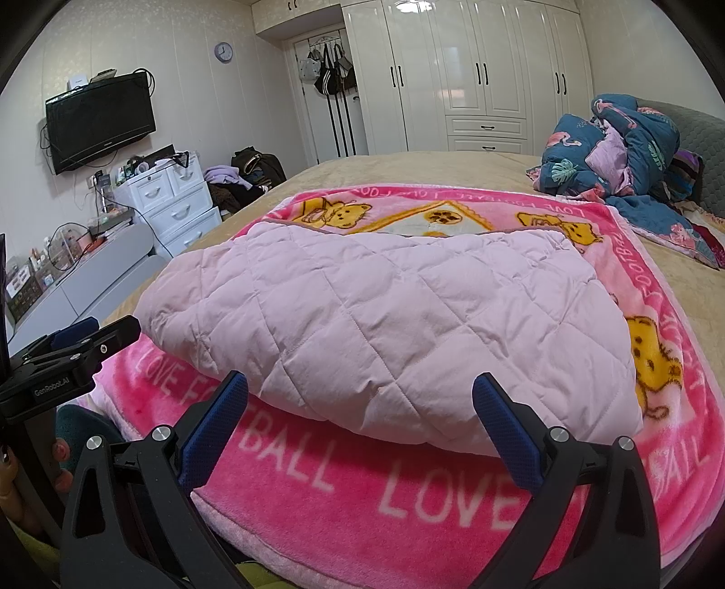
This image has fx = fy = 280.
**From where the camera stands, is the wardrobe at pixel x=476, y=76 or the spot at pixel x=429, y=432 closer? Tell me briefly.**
Pretty sure it's the spot at pixel x=429, y=432.

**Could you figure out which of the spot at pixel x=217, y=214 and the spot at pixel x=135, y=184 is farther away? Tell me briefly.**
Farther: the spot at pixel x=217, y=214

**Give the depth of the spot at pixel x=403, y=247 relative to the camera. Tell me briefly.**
About 339mm.

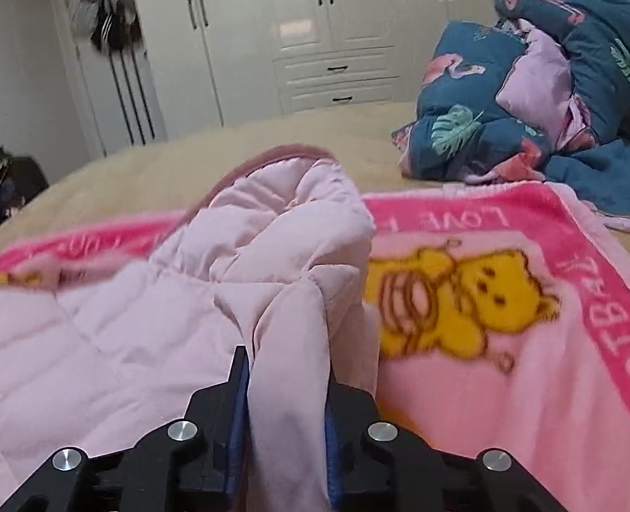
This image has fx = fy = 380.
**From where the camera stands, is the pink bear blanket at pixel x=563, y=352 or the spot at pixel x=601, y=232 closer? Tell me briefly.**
Pretty sure it's the pink bear blanket at pixel x=563, y=352.

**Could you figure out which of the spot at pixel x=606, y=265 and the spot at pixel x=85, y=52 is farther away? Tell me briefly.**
Farther: the spot at pixel x=85, y=52

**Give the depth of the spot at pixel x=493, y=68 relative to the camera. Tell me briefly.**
About 649mm.

